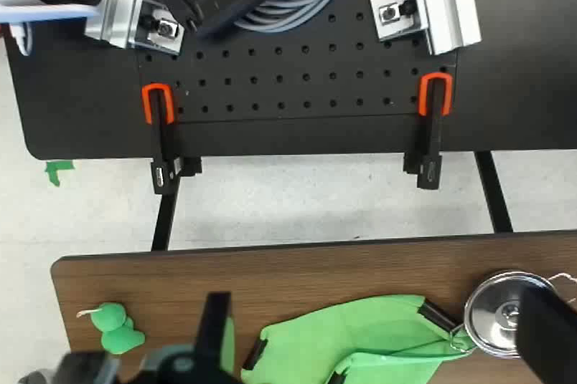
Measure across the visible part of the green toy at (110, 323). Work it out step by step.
Actual span ≈ 6.2 cm
Edge pixels: (97, 308), (132, 349)
Span in the image = sqrt((132 - 97)^2 + (349 - 308)^2) = 54 px
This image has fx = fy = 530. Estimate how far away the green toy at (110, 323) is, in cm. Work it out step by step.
Depth = focal length * actual span / span in the image = 530 * 6.2 / 54 = 60.9 cm
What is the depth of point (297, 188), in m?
1.238
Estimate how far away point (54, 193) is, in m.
1.296
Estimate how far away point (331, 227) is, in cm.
126.2
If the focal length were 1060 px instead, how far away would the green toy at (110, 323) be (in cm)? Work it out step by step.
Depth = focal length * actual span / span in the image = 1060 * 6.2 / 54 = 121.7 cm
